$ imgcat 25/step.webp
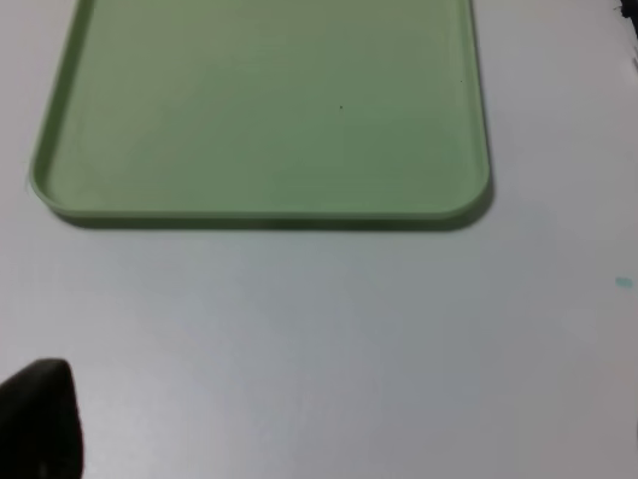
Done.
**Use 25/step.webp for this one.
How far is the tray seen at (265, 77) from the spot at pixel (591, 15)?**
That's roughly 215 millimetres.

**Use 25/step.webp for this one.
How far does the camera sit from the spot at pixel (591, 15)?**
Close to 473 millimetres.

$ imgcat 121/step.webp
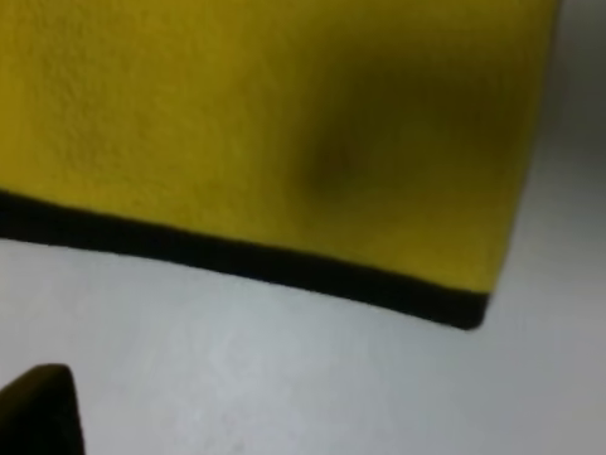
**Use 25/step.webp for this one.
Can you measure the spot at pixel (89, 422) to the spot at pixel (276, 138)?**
187 millimetres

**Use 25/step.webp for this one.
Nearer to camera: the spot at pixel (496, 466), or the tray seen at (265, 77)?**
The spot at pixel (496, 466) is the nearer one.

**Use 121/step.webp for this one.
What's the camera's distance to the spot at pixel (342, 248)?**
Its depth is about 190 millimetres.

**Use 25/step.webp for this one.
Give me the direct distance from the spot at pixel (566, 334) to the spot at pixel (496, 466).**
roughly 76 millimetres

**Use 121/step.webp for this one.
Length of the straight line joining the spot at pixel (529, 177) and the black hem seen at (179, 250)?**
Just about 89 millimetres.

